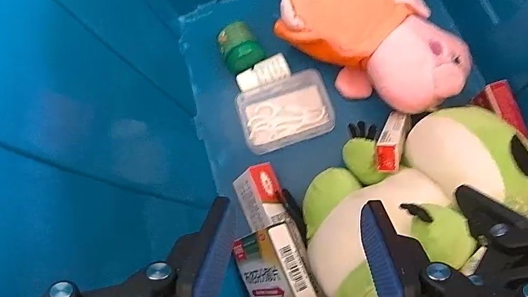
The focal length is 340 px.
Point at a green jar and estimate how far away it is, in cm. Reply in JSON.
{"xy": [239, 46], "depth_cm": 30.3}
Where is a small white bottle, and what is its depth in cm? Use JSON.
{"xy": [264, 75], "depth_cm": 30.3}
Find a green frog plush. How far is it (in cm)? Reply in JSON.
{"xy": [433, 184], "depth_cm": 22.2}
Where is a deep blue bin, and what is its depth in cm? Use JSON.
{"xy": [50, 57], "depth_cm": 13.7}
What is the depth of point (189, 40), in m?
0.353
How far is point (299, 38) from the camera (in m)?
0.255
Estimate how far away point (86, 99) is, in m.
0.162
